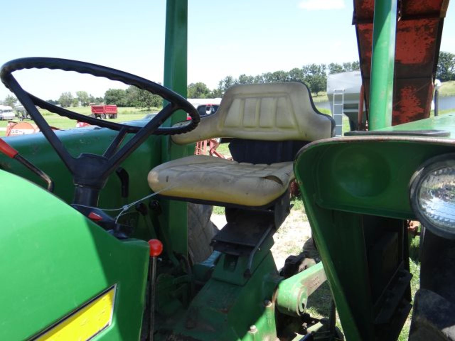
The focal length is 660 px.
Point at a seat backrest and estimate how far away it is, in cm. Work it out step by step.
Location: (263, 116)
Edges: (172, 136), (329, 116)
Size in pixels = √((329 - 172)² + (136 - 116)²) = 158 px
True size ≈ 54.7 cm
Distance = focal length × true size / size in pixels = 660 × 54.7 / 158 = 228.5 cm
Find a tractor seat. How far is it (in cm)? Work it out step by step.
Location: (250, 147)
Edges: (167, 196), (313, 103)
Size in pixels = √((313 - 167)² + (196 - 103)²) = 173 px
True size ≈ 58.6 cm
Distance = focal length × true size / size in pixels = 660 × 58.6 / 173 = 223.6 cm
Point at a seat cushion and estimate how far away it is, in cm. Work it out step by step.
Location: (221, 181)
Edges: (147, 177), (288, 182)
Size in pixels = √((288 - 147)² + (182 - 177)²) = 141 px
True size ≈ 42.3 cm
Distance = focal length × true size / size in pixels = 660 × 42.3 / 141 = 198.0 cm
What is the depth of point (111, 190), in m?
1.97
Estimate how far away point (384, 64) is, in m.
1.80
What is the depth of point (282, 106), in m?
2.25
